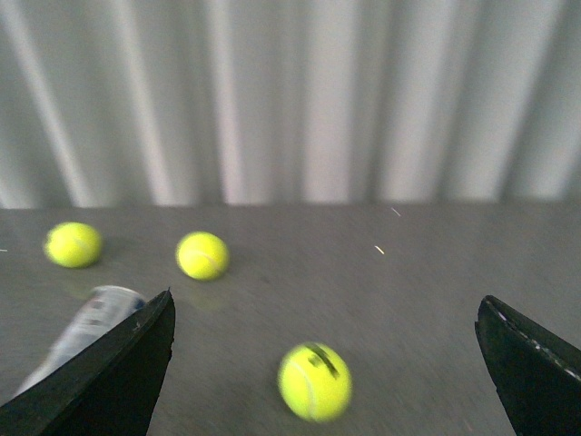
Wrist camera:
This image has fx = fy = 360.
The forward distance from the fingertips along the approach axis to the ball @ column 313, row 374 is 13.7 cm.
